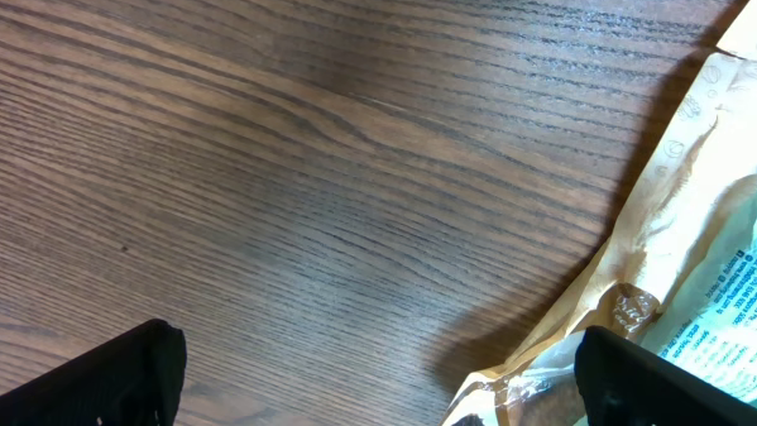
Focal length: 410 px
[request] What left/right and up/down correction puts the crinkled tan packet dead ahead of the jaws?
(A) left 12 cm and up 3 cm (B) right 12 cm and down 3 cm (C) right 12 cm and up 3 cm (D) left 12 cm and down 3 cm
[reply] (C) right 12 cm and up 3 cm
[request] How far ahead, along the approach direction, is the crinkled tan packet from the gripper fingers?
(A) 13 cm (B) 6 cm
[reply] (B) 6 cm
